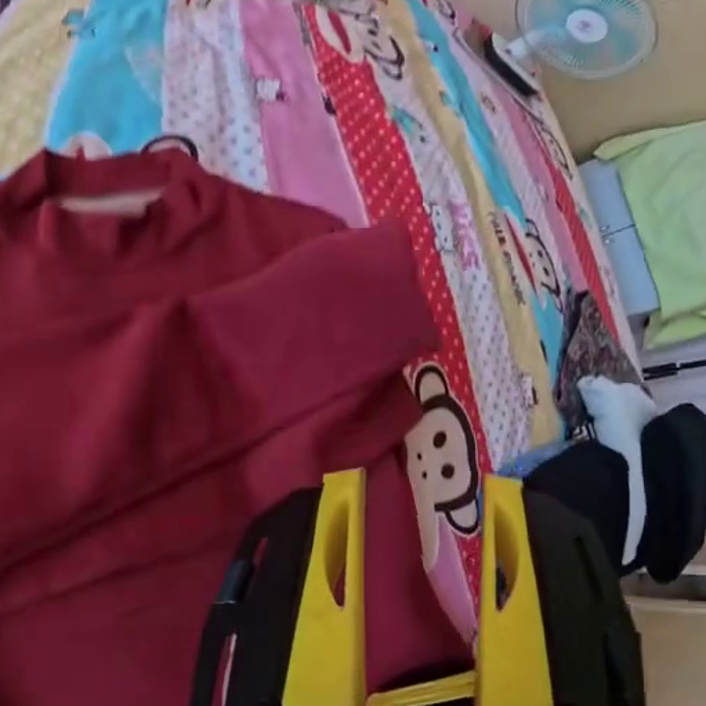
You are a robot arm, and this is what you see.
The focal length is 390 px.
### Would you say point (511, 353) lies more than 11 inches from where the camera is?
Yes

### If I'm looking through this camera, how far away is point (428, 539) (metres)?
0.320 metres

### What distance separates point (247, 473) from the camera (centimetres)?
24.4 centimetres

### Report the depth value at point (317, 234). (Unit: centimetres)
33.9 centimetres

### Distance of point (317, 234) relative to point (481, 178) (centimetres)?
37.9 centimetres

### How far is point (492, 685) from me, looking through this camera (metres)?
0.047 metres

